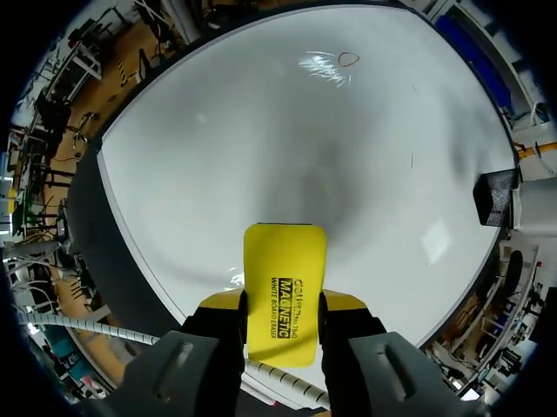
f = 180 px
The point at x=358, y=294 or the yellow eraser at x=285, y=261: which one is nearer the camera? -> I'd say the yellow eraser at x=285, y=261.
